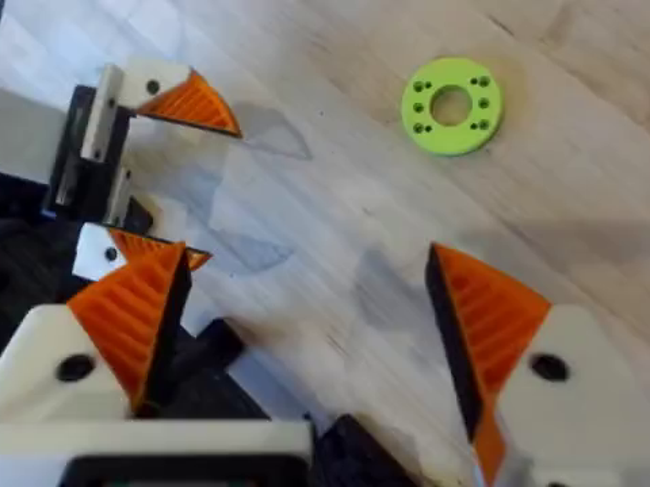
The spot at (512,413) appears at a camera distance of 4.6 inches.
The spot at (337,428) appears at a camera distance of 20.0 inches.
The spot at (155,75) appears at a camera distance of 14.0 inches.
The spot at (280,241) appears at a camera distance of 20.5 inches.
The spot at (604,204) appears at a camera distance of 17.6 inches.
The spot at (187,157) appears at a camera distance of 21.3 inches.
